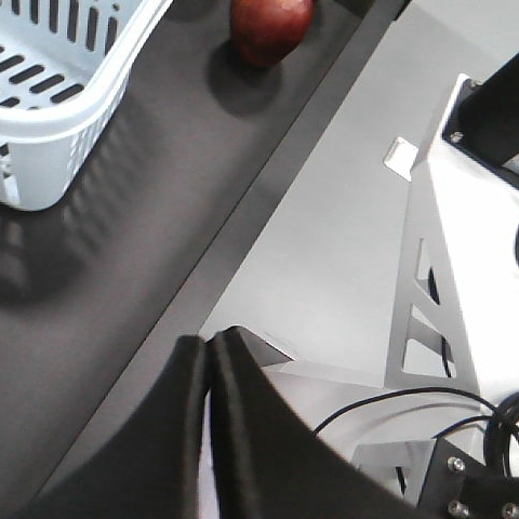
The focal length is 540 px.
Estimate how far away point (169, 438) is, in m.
0.077
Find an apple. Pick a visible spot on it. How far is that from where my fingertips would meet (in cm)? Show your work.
Where the fingertips would meet: pixel (212, 372), depth ≈ 12.0 cm
Apple: pixel (267, 27), depth ≈ 46.8 cm
Ahead = object depth − fingertip depth = 46.8 − 12.0 = 34.8 cm
Right of the fingertips ≈ 4.8 cm
Down from the fingertips ≈ -21.3 cm
Distance = √(ahead² + right² + down²) = √(34.8² + 4.8² + (-21.3)²) = 41.1 cm
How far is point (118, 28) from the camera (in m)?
0.415
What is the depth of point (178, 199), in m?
0.440
